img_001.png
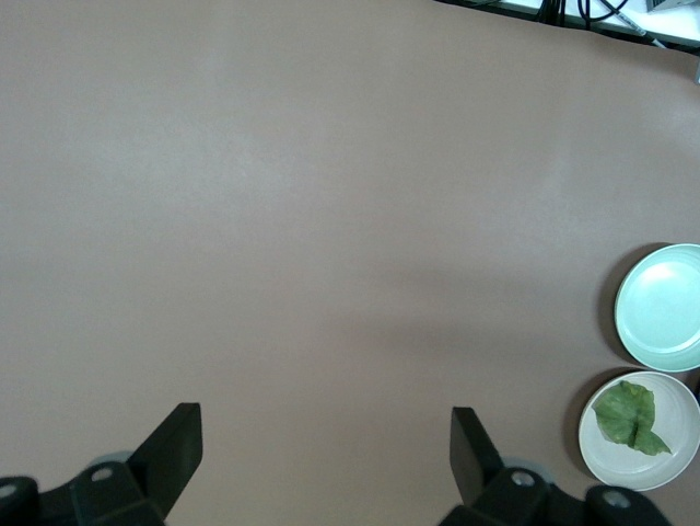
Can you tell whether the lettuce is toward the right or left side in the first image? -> Right.
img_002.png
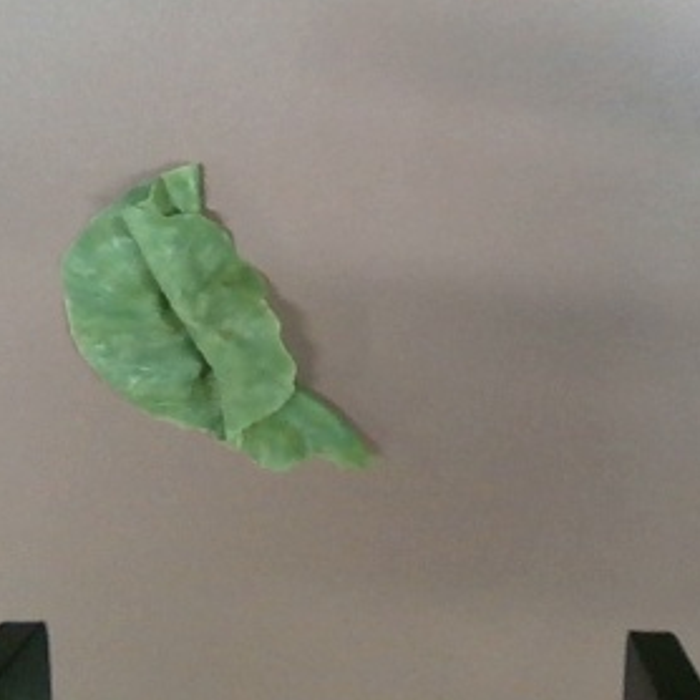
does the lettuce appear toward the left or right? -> Left.
